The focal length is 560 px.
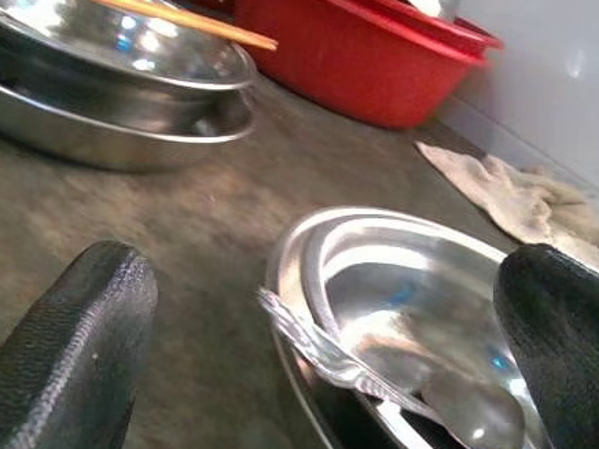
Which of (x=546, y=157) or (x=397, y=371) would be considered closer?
(x=397, y=371)

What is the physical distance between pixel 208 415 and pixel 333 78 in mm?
383

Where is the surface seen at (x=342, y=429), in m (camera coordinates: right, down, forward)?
(0.010, 0.048, 0.131)

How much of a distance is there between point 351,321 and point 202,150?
0.106 metres

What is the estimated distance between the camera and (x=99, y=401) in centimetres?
6.9

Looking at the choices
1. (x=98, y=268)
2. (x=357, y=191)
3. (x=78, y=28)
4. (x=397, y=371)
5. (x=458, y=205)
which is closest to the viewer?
(x=98, y=268)

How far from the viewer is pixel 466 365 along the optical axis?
0.219 meters

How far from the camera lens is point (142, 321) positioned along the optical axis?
91mm

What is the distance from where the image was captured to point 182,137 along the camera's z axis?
0.232 metres

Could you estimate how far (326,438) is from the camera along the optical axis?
0.133m

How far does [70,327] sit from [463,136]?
648 millimetres

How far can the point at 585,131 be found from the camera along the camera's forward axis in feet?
1.851

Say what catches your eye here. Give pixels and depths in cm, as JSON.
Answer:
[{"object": "spoon", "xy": [478, 418], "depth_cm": 18.5}]

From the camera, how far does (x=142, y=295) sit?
9.1 centimetres

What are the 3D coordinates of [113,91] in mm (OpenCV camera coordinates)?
(-77, -55, 227)

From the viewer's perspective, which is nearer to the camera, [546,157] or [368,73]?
[368,73]

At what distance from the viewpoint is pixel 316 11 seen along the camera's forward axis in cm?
46.0

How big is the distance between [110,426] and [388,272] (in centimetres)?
15.3
